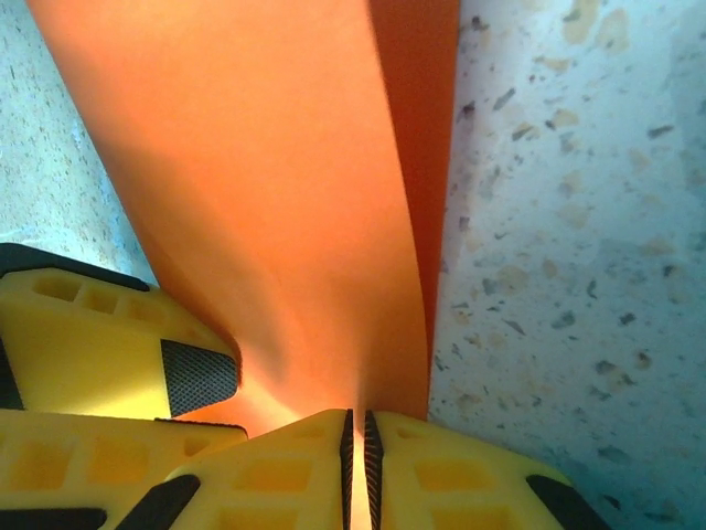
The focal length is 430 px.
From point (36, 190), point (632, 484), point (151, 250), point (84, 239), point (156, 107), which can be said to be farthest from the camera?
point (36, 190)

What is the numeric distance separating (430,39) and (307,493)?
0.065m

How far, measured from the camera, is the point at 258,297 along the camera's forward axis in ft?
0.354

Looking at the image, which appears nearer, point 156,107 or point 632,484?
point 632,484

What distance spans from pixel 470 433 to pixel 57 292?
11.1 cm

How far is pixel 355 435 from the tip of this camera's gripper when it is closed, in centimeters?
0.7

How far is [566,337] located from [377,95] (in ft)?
0.149

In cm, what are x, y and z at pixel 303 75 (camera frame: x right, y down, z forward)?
(-0.9, -3.3, 7.4)

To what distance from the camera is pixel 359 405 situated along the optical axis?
3.73 inches

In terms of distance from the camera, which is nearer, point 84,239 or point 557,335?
point 557,335

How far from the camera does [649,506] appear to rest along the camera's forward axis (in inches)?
2.35

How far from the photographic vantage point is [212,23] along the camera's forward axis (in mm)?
83

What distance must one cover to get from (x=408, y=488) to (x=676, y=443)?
0.116 feet

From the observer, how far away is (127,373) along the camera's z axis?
11.7 centimetres

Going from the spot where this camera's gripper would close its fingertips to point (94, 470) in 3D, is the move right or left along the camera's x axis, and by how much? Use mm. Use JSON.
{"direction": "left", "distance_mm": 47}

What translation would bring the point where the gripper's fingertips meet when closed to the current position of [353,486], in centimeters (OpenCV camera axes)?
(-0.2, 1.8, 1.2)

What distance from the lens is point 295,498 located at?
57 mm

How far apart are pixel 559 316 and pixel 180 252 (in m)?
0.105

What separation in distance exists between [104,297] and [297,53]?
0.290ft

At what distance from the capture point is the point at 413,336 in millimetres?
78

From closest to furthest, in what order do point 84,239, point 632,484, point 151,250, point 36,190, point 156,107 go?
point 632,484
point 156,107
point 151,250
point 84,239
point 36,190

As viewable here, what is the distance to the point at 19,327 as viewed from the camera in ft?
0.340

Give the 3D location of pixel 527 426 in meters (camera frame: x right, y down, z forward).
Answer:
(0.028, 0.025, 0.069)

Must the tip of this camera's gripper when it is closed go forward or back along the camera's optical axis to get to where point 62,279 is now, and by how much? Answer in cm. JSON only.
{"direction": "forward", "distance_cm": 2.3}

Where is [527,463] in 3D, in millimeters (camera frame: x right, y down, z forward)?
(26, 30, 65)

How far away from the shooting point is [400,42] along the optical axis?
6.2 centimetres
